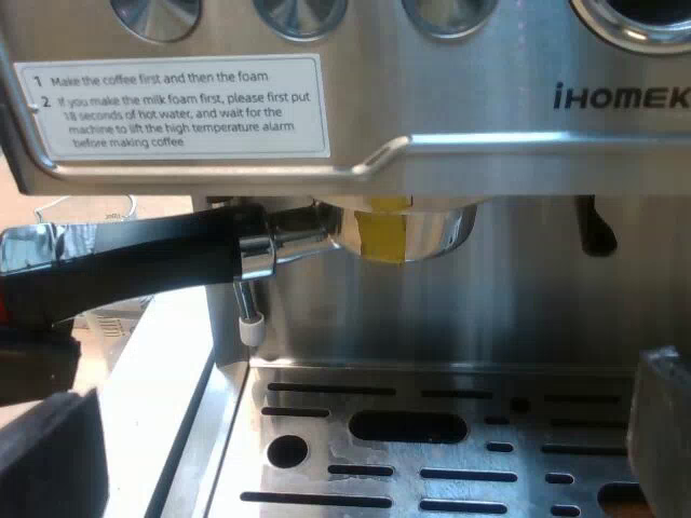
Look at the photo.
- If the image is rotated 180 degrees, which side of the handle does the steam wand end up on: left or right? Format: JSON
- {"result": "left"}
- Which side of the photo is the handle not on, right or left? Format: JSON
- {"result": "right"}
- In a camera frame with z pointing forward, is the z-offset from the handle to the steam wand negative or positive? Format: JSON
- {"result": "positive"}
